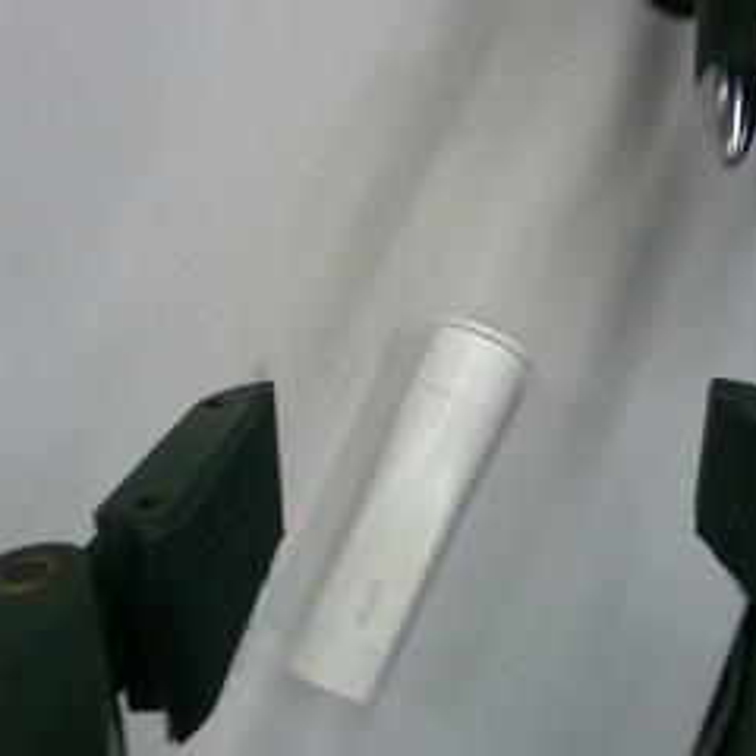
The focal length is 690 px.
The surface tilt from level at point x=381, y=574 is 4 degrees.
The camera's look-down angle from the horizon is 79 degrees.
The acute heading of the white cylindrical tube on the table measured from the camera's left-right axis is 66 degrees.
